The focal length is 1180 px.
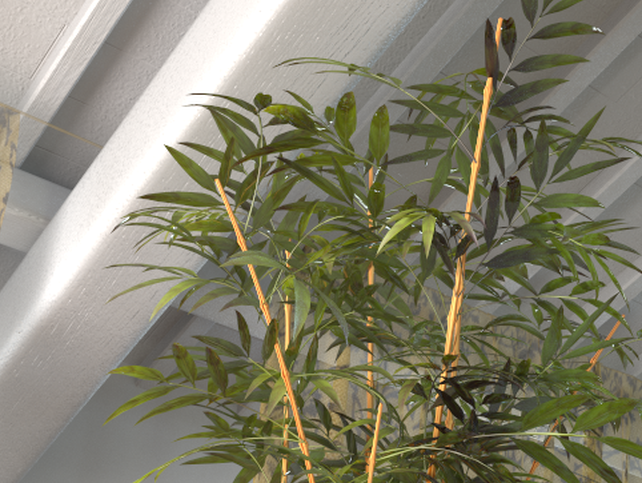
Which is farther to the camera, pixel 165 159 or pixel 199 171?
pixel 165 159

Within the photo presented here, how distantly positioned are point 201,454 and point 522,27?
191cm

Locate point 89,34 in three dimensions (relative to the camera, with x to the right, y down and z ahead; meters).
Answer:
(-0.61, -0.54, 3.17)

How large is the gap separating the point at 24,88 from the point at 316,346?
1604 mm

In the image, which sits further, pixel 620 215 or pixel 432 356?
pixel 620 215

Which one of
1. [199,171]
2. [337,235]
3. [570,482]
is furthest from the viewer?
[337,235]

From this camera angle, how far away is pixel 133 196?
2.91 metres

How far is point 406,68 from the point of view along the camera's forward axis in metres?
3.42

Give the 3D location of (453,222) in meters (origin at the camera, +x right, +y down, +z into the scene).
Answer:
(0.44, -0.06, 3.94)

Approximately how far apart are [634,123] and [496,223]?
168 centimetres

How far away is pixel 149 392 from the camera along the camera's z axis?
79.9 inches

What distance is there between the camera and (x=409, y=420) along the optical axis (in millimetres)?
9017

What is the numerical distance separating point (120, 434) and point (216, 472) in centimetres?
40

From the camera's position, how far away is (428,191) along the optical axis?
3.82 metres

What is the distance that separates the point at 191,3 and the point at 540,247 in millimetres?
1400

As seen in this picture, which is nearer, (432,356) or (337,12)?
(432,356)

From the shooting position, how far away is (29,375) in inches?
130

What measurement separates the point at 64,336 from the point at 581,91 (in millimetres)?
1666

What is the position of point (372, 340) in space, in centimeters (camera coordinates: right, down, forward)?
(10, 19, 222)

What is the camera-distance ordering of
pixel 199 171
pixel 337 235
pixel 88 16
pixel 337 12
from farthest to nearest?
1. pixel 337 235
2. pixel 88 16
3. pixel 337 12
4. pixel 199 171

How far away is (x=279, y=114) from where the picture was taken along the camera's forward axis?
2.02 m

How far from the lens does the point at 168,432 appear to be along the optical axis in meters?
4.22

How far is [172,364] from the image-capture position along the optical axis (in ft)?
13.6
